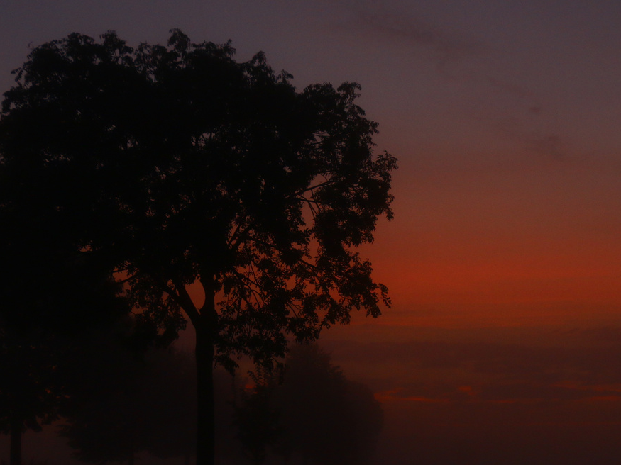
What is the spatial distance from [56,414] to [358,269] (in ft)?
86.6

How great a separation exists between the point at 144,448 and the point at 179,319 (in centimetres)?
3906

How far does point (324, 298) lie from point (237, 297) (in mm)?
3083

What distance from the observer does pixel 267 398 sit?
51.7 m

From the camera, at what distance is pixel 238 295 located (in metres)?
27.8

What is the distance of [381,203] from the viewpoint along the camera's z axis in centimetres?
2862

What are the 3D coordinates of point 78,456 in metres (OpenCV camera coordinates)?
(-18.23, 17.61, 64.18)

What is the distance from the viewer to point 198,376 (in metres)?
26.6

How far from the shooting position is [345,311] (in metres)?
28.8

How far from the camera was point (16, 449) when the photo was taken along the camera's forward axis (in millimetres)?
45209

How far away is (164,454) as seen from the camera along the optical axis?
79.2 meters

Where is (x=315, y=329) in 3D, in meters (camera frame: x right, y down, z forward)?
(0.18, 3.40, 28.39)

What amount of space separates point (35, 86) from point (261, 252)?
8.99 metres

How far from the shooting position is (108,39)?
2740cm

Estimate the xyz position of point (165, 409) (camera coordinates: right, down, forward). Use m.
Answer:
(-11.37, 13.93, 64.19)

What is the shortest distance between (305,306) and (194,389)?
140 feet

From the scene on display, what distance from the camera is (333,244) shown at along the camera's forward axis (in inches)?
1128

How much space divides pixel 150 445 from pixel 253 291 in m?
49.0
